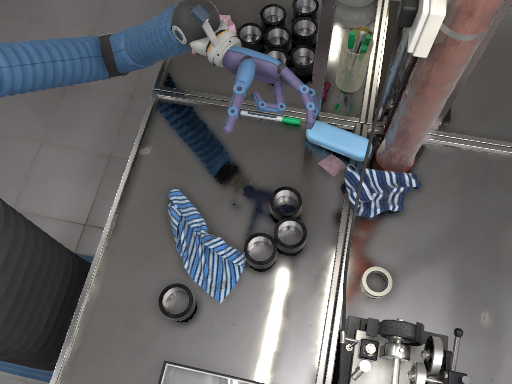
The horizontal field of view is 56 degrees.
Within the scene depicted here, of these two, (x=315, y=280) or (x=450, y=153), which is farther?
(x=450, y=153)

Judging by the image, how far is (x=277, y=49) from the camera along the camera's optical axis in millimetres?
1176

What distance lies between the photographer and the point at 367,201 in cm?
101.5

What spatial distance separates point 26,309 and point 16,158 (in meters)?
1.104

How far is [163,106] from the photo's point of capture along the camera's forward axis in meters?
1.162

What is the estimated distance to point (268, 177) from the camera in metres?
1.078

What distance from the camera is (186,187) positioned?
107.5 cm

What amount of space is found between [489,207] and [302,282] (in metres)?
0.434

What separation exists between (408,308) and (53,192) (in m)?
1.486

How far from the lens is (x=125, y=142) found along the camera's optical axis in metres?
2.002

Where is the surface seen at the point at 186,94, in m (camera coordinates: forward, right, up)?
(1.160, -0.167, 0.234)

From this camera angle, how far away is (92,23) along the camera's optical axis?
89.05 inches

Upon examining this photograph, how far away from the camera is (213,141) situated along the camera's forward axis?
1119mm

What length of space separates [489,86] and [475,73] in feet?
0.152

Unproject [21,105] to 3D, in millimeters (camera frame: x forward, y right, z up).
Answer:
(2092, -1013, 374)

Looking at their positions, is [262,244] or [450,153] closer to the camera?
[262,244]

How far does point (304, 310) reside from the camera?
3.152 feet

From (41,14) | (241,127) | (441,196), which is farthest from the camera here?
(41,14)

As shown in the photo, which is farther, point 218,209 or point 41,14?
point 41,14

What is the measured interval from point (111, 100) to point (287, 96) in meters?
1.170

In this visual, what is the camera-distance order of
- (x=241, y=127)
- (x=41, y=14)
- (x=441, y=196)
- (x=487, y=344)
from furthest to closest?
(x=41, y=14) > (x=241, y=127) > (x=441, y=196) > (x=487, y=344)

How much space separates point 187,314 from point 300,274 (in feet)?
0.786

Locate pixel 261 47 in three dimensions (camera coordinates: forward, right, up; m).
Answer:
(1.217, 0.014, 0.363)
